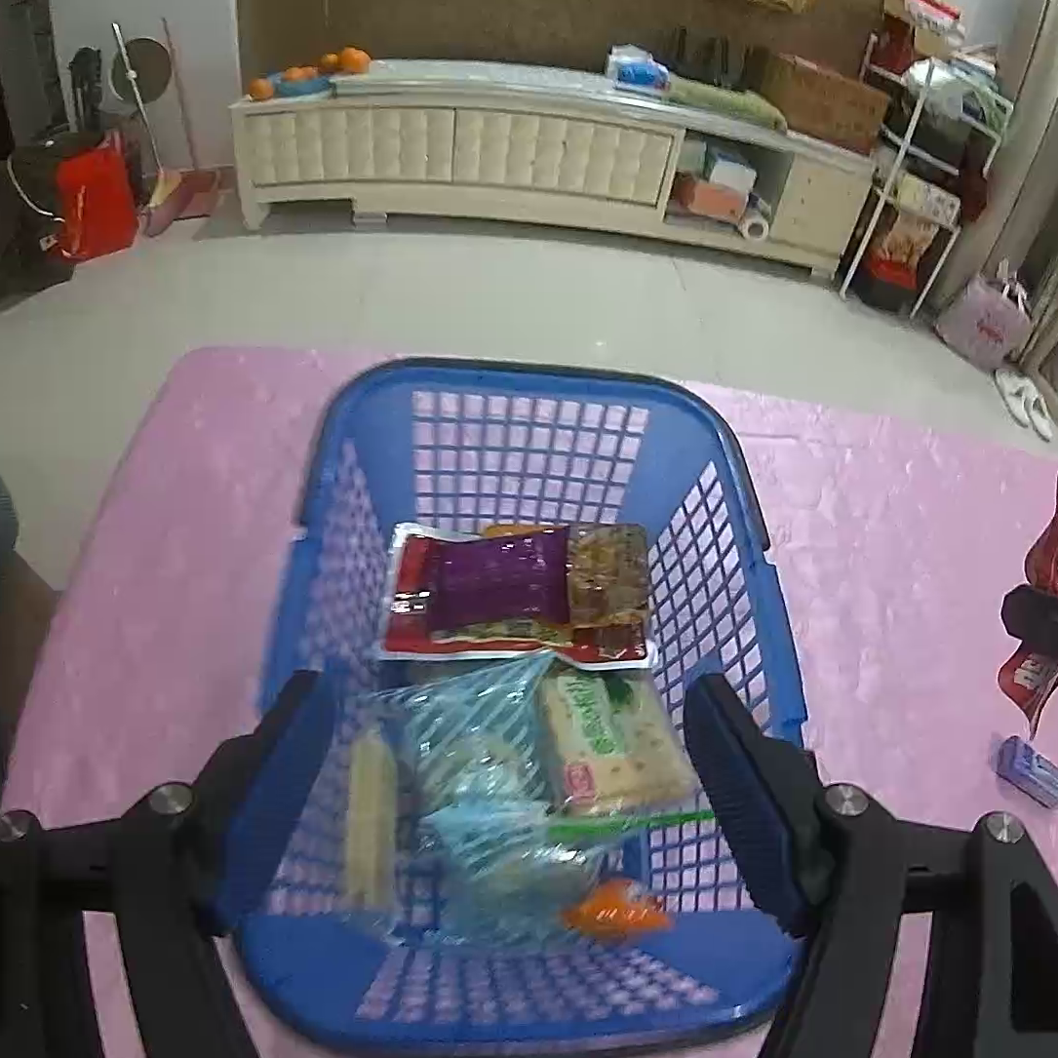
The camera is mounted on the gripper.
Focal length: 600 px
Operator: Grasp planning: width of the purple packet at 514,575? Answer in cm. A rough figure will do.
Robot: 4
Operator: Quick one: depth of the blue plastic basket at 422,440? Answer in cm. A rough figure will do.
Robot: 29
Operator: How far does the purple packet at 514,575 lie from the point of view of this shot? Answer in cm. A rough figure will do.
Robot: 31
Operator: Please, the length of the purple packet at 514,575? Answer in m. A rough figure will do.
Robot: 0.07
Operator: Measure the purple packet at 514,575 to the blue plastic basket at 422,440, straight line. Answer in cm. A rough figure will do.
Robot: 8
